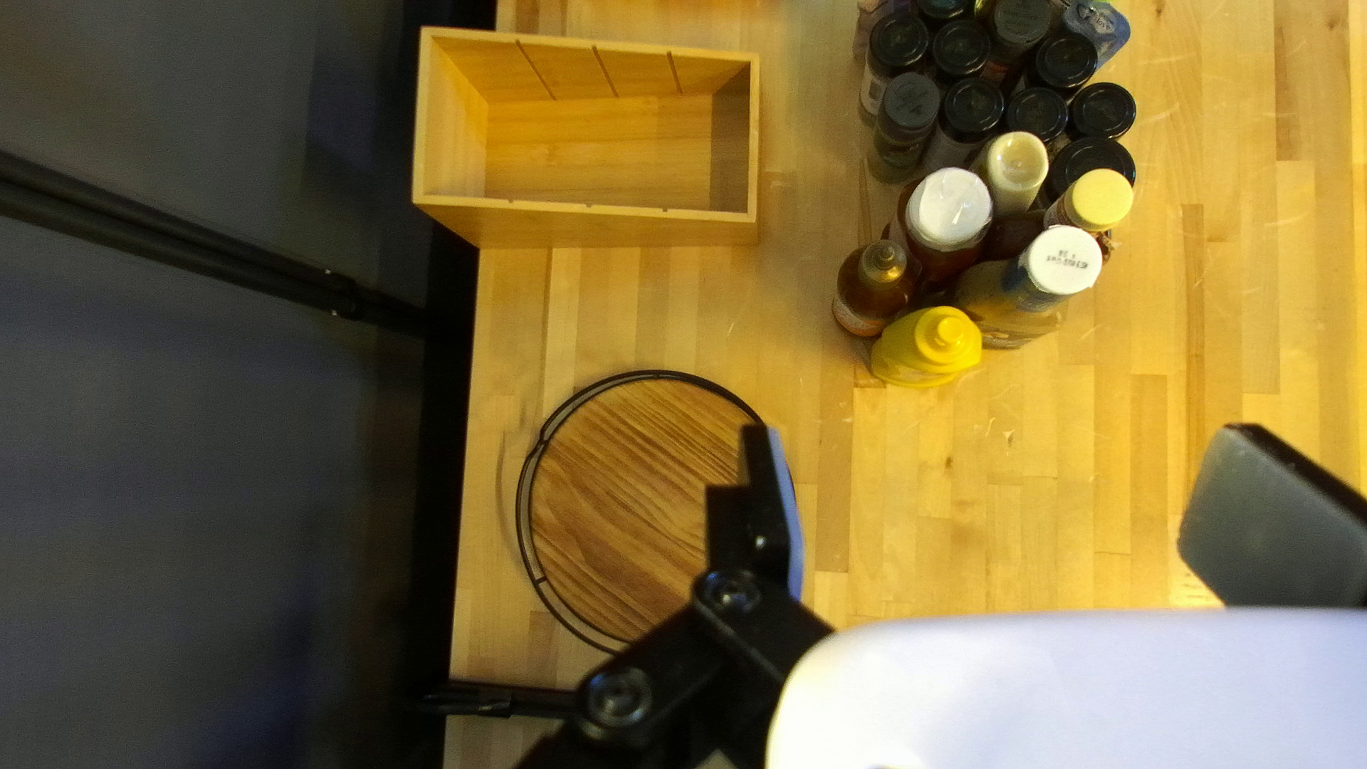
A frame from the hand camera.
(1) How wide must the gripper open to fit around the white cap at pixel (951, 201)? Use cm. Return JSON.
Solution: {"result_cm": 5.8}
